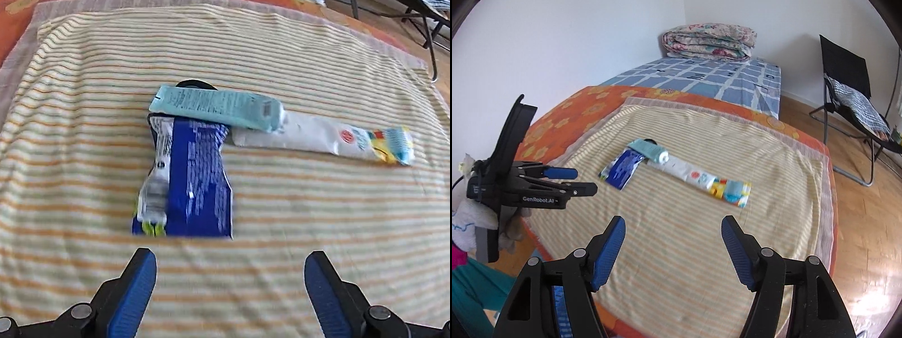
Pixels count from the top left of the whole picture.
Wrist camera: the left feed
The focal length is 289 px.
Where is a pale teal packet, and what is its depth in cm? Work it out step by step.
Location: (218, 106)
Opposite edges: (155, 95), (284, 117)
Apparent size = √((284 − 155)² + (117 − 95)²) = 131 px
True size ≈ 10.4 cm
Distance = focal length × true size ÷ apparent size = 289 × 10.4 ÷ 131 = 22.9 cm
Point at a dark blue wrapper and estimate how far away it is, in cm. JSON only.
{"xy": [197, 179], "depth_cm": 18.8}
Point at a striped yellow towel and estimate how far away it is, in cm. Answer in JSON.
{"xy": [274, 307], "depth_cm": 17.1}
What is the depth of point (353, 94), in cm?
29.7
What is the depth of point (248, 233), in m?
0.192
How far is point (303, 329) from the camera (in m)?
0.167
